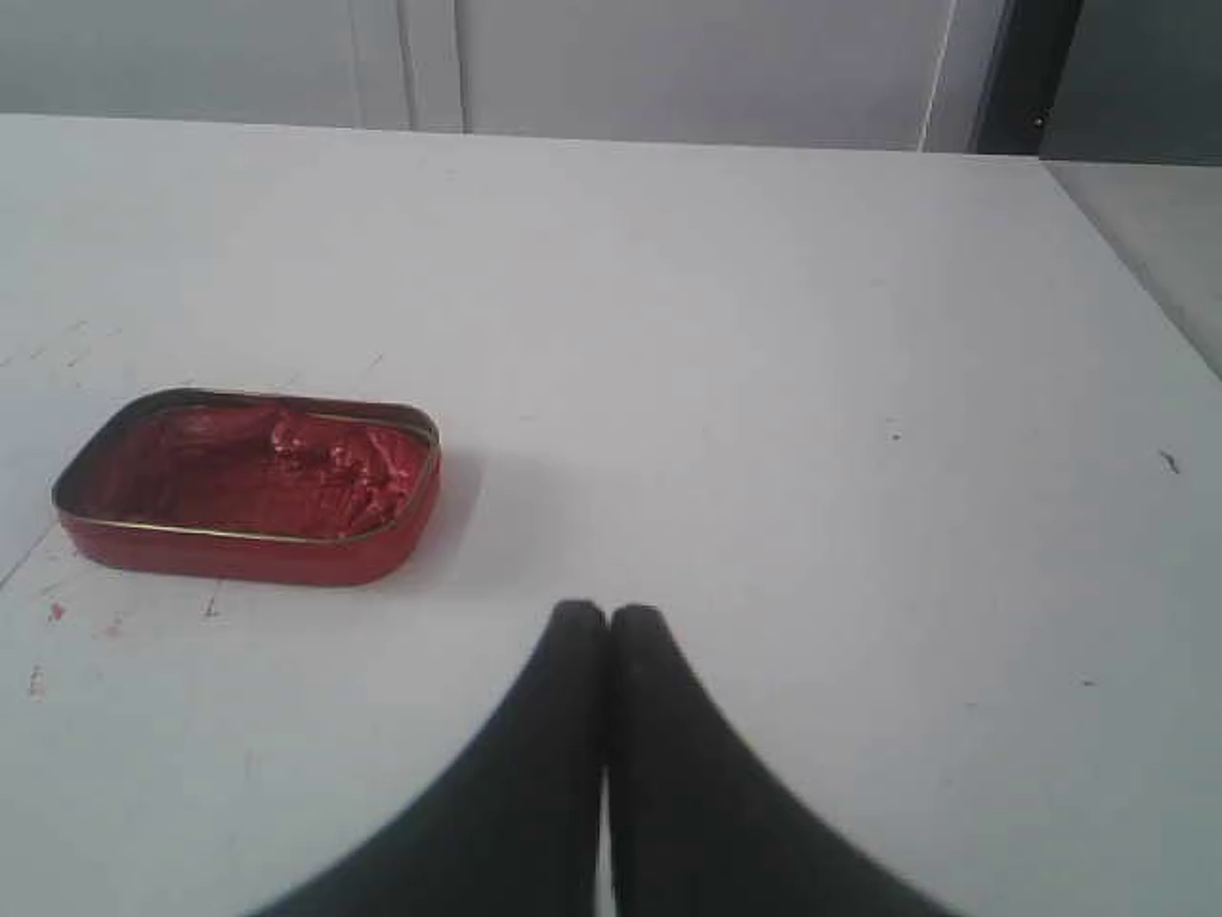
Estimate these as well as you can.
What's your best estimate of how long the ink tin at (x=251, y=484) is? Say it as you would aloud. Thirteen centimetres.
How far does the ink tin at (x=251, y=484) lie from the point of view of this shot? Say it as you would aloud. Thirty-six centimetres.
